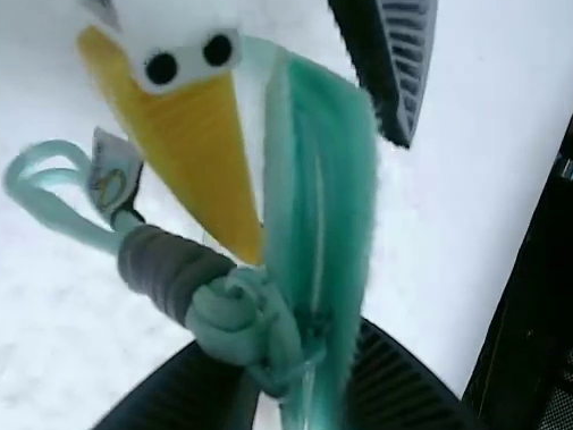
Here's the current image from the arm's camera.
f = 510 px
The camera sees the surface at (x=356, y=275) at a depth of 11 centimetres.
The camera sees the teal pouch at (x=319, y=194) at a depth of 11 centimetres.
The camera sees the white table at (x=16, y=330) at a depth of 28 centimetres.
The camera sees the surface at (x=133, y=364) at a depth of 32 centimetres.
